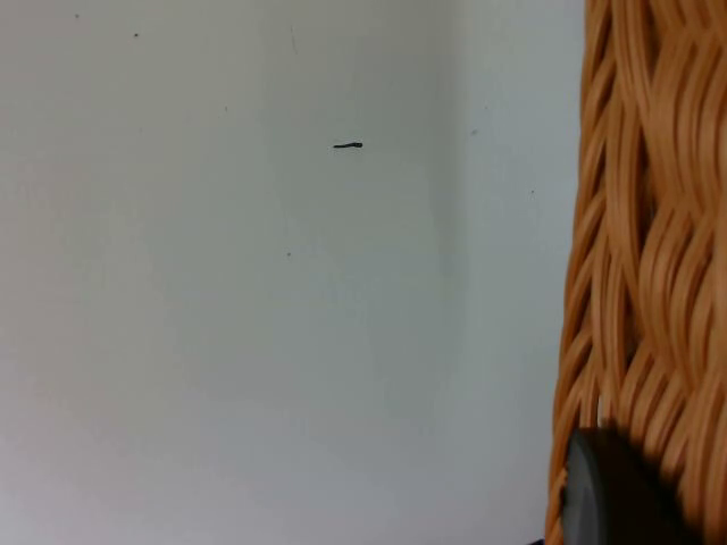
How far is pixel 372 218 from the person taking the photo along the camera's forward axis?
334mm

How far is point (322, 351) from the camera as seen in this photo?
1.098ft

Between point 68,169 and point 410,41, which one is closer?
point 68,169

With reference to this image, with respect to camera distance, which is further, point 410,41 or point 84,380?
point 410,41

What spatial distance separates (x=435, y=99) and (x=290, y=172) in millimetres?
81

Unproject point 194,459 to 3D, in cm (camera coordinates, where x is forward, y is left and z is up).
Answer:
(31.8, 7.9, -7.9)

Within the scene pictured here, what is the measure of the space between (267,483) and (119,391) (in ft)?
0.274

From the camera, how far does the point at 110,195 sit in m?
0.286

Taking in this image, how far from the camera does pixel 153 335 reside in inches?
11.87

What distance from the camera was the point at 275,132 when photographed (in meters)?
0.309

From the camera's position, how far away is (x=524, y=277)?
0.375 meters

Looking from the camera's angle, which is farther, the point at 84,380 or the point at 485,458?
the point at 485,458

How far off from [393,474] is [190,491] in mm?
103

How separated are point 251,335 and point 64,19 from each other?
0.487ft

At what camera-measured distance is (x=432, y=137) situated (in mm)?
340

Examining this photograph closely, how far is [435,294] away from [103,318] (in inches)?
6.22

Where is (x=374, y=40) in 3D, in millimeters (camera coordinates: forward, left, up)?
(320, -3, 112)

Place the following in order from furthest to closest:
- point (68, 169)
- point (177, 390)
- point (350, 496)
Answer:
point (350, 496), point (177, 390), point (68, 169)

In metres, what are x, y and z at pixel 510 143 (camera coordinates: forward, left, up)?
(0.359, -0.073, 0.073)

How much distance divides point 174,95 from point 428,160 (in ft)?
0.402

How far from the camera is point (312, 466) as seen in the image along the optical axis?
0.342 metres

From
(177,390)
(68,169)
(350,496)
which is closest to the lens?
(68,169)

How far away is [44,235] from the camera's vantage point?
0.914 ft
